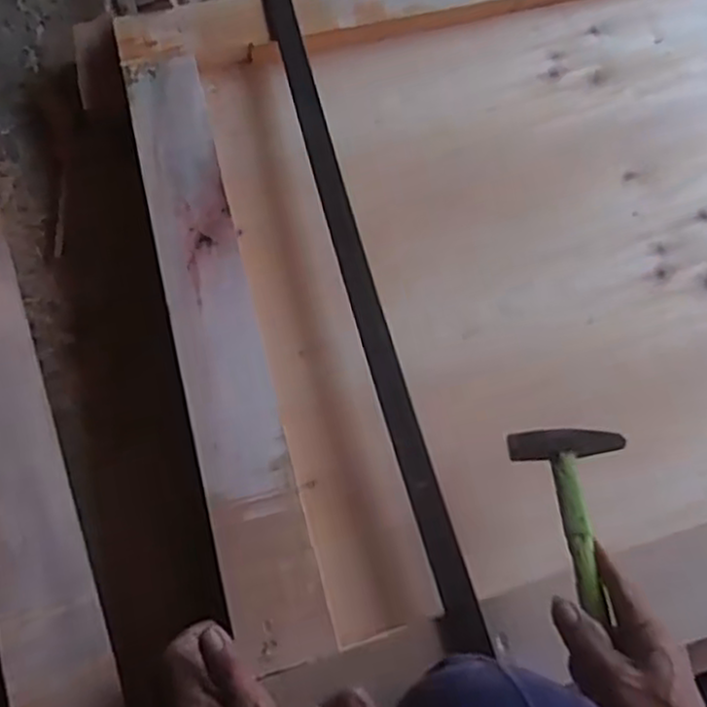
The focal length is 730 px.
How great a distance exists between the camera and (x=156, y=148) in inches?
28.28

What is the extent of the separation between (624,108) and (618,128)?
28 mm

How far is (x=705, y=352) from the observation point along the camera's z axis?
0.725 metres

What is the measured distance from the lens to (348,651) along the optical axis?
0.610 metres

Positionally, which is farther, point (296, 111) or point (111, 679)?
point (296, 111)

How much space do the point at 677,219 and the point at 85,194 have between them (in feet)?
2.068

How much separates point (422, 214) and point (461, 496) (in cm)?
28.8

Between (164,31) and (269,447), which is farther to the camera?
(164,31)

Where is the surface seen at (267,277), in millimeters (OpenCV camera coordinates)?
(-89, -81, 743)

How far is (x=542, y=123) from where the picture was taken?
79.7cm

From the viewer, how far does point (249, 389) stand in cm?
66.5

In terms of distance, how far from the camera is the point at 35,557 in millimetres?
633

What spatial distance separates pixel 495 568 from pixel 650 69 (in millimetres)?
572

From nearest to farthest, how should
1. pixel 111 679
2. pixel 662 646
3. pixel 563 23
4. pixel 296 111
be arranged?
pixel 662 646
pixel 111 679
pixel 296 111
pixel 563 23

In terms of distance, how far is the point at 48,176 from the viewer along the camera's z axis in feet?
2.573

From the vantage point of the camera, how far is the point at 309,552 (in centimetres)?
63.2

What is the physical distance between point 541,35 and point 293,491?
582 mm

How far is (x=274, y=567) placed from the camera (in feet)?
2.049

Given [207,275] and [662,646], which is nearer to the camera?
[662,646]

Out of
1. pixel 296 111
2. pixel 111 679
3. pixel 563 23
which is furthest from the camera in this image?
pixel 563 23

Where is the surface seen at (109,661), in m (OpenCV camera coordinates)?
(-0.200, 0.245, 0.629)

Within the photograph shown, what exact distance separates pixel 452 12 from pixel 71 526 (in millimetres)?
663

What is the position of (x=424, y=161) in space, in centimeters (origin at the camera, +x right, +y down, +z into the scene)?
(7.7, -21.5, 78.9)
